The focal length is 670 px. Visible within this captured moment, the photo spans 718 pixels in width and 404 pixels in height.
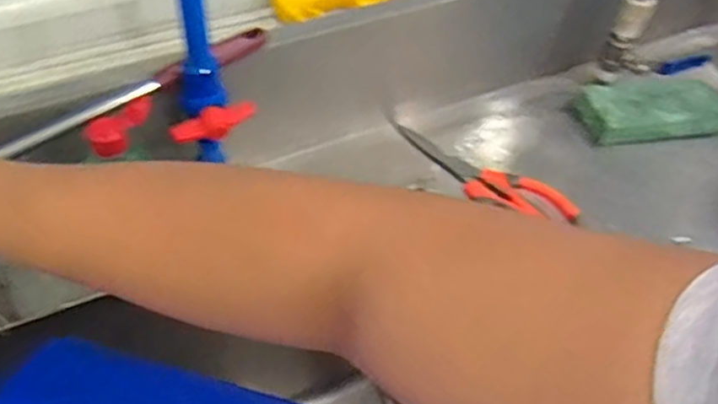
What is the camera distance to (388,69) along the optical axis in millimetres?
733

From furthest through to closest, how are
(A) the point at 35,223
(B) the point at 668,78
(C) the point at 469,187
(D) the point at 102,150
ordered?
(B) the point at 668,78 > (C) the point at 469,187 > (D) the point at 102,150 > (A) the point at 35,223

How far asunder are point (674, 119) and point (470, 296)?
0.589 m

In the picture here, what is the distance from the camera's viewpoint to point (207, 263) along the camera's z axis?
0.299 meters

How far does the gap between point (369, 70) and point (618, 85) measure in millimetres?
270

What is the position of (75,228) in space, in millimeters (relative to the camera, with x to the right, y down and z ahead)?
(-139, 13, 319)

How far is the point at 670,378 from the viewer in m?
0.200

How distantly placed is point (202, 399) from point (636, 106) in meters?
0.559

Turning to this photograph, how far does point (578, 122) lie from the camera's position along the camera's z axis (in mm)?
750

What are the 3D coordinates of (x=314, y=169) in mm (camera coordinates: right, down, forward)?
(-52, -38, 765)

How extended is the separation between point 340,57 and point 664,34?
0.489 m

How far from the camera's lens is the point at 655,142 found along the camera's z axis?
0.747 meters

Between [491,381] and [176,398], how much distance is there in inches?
9.04

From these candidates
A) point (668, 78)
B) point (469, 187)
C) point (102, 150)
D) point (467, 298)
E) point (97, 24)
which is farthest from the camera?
point (668, 78)

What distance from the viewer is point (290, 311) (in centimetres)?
29.2

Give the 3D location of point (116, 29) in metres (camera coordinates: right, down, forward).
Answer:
(-0.223, -0.159, 0.589)

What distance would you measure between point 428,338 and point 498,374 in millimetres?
27

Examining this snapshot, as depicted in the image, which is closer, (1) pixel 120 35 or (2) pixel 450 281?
(2) pixel 450 281

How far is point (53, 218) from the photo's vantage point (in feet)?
1.055

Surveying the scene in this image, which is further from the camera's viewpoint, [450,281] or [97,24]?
[97,24]

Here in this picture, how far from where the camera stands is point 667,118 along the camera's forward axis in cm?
74.5

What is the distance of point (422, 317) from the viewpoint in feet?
0.850
